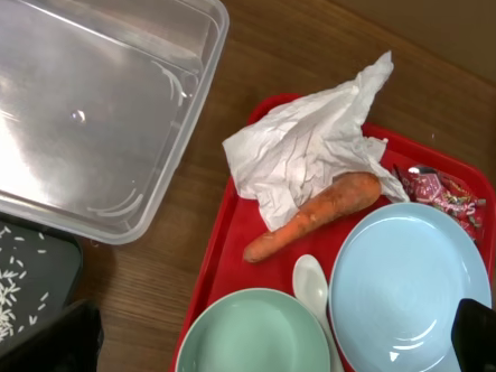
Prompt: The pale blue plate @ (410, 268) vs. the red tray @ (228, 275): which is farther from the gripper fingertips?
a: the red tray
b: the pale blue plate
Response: b

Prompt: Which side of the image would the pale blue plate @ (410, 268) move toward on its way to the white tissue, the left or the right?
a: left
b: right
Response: a

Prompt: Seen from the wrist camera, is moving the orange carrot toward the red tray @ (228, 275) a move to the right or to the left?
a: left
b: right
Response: a

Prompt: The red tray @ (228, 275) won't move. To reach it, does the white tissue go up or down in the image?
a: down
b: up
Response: a

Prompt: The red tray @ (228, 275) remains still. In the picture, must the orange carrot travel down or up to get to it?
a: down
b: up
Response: a

